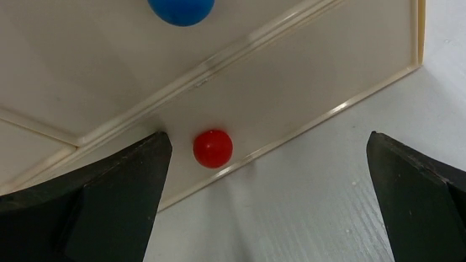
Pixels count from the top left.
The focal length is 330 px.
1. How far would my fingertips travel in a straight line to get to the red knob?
2.5 centimetres
